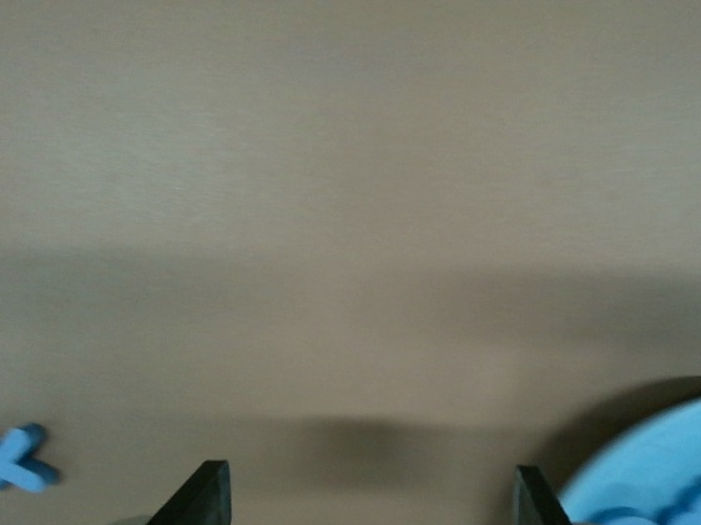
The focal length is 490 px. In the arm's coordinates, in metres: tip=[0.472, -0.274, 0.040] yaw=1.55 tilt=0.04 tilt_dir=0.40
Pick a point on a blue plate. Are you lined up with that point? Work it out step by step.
Blue plate: pixel (700, 480)
Going straight down, the gripper lands at: (377, 433)
Gap right in the picture: about 0.141 m
Gap up in the picture: about -0.023 m
Picture right, in the arm's axes = (cos(yaw), sin(yaw)) = (cos(1.55), sin(1.55)) = (0.021, 1.000)
Picture up, in the arm's axes = (-sin(yaw), cos(yaw)) = (-1.000, 0.021)
Move = gap right * picture right + gap up * picture up = 0.141 * (0.021, 1.000) + (-0.023) * (-1.000, 0.021) = (0.026, 0.141) m
Goal = tip + move = (0.472, -0.274) + (0.026, 0.141) = (0.498, -0.133) m
Distance to move = sqrt(0.026^2 + 0.141^2) = 0.143 m
Lined up (within 0.02 m)? 0.143 >= 0.02, so no
